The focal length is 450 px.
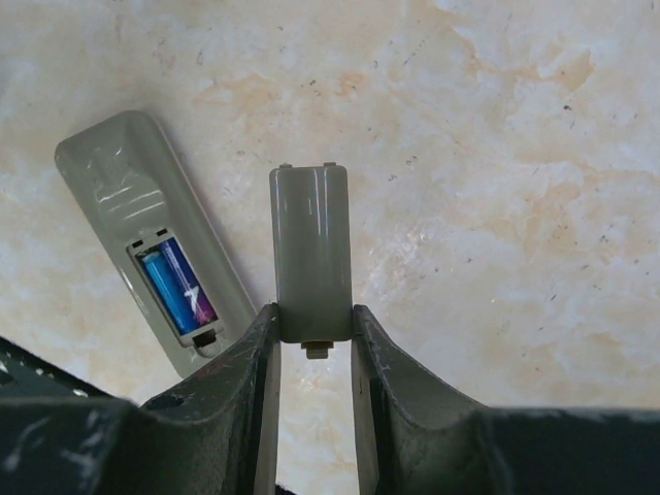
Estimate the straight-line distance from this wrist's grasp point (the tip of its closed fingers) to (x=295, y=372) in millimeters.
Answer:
110

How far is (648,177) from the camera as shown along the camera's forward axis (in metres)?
0.234

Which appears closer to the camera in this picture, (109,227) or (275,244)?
(275,244)

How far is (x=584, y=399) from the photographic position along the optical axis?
0.853ft

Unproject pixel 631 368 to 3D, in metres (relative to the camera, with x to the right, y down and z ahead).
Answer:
(0.177, 0.071, 0.257)

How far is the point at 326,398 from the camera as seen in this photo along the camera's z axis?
0.822 ft

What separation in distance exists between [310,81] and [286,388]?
162 millimetres

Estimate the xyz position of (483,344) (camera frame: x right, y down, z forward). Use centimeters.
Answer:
(8.6, 5.5, 24.9)

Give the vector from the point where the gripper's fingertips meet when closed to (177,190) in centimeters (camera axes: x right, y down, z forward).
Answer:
(-6.6, -4.8, 5.6)

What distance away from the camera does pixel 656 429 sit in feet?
0.108

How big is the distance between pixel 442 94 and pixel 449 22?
0.033m

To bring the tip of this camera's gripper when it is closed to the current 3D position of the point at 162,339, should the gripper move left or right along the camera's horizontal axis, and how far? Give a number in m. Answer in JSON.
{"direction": "left", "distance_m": 0.079}

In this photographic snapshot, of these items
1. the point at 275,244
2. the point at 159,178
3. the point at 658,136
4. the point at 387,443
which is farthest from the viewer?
the point at 658,136

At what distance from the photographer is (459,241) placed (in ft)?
0.774

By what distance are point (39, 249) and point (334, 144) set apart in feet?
0.520

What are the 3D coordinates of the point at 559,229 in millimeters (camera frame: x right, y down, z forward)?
(123, -10, 237)

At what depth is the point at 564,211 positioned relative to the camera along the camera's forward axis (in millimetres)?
236

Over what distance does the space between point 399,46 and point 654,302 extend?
20.1 centimetres

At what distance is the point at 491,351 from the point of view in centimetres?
25.0

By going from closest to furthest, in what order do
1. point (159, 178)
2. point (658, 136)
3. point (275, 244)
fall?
point (275, 244), point (159, 178), point (658, 136)

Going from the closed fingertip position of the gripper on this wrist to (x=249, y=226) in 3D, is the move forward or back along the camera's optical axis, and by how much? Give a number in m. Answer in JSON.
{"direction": "forward", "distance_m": 0.079}

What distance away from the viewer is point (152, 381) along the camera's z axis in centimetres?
24.3

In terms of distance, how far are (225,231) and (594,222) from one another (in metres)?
0.196

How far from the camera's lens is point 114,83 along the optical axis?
0.211m

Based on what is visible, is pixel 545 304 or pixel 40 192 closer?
pixel 40 192
